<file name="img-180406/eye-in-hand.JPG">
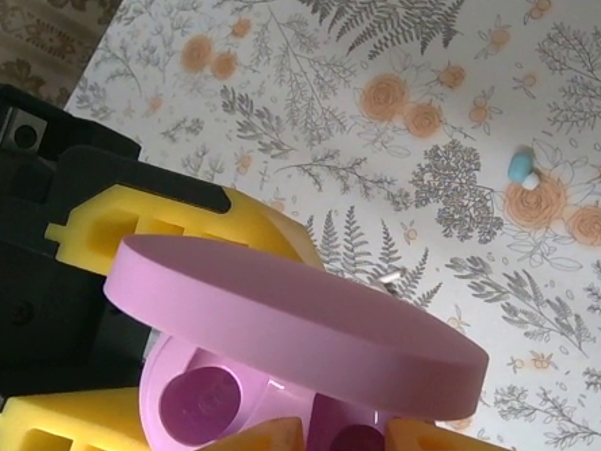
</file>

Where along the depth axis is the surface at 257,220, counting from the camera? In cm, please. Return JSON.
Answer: {"result_cm": 11.5}
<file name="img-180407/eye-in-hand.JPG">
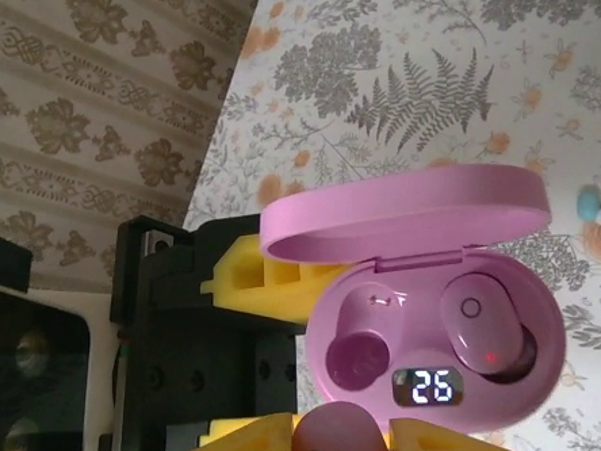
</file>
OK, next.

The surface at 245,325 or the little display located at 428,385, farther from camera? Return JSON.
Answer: {"result": "surface at 245,325"}
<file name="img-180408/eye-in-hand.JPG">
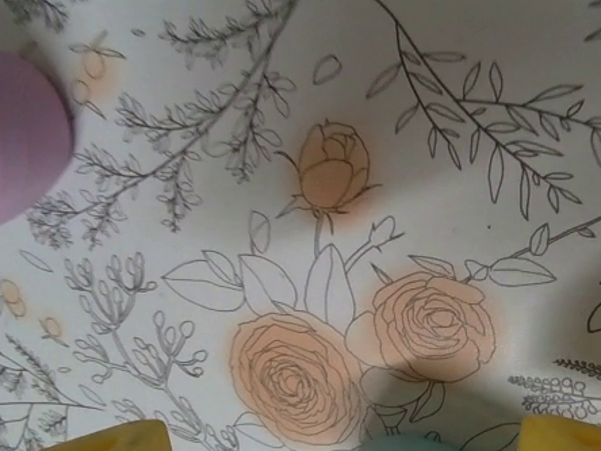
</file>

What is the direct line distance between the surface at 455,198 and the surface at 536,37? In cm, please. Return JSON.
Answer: {"result_cm": 3.1}
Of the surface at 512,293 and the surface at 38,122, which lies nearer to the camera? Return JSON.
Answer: {"result": "surface at 512,293"}
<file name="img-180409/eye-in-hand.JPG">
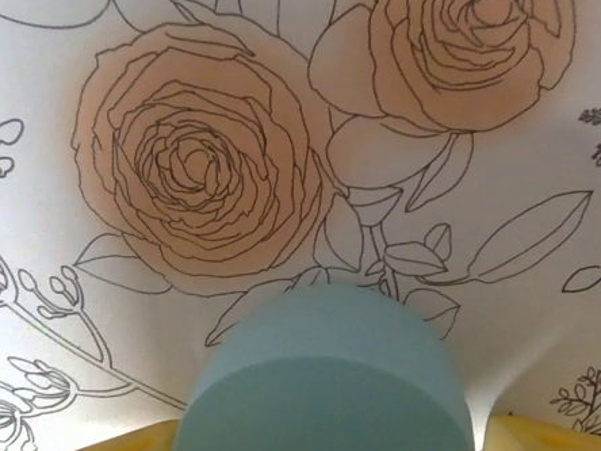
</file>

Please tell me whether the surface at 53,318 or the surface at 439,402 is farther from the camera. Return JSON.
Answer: {"result": "surface at 53,318"}
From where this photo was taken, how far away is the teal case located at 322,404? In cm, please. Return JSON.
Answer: {"result_cm": 7.1}
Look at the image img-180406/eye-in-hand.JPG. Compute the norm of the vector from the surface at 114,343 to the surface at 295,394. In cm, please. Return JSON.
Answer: {"result_cm": 8.5}
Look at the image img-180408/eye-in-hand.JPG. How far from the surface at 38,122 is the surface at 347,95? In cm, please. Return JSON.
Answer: {"result_cm": 7.8}
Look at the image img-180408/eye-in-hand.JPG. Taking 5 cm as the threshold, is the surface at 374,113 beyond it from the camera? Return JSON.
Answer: {"result": true}
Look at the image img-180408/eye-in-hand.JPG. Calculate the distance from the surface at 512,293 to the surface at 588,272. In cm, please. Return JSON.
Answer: {"result_cm": 1.4}
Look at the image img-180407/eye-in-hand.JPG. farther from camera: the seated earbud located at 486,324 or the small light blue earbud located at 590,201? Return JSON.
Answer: {"result": "small light blue earbud"}
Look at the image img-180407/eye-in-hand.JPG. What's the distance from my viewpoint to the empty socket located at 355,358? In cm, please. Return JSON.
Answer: {"result_cm": 12.7}
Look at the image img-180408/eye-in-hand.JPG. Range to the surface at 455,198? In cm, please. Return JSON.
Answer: {"result_cm": 10.0}
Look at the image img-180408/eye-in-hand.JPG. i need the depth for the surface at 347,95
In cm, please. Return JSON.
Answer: {"result_cm": 10.5}
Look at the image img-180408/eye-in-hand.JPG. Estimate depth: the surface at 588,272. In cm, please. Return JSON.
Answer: {"result_cm": 9.2}
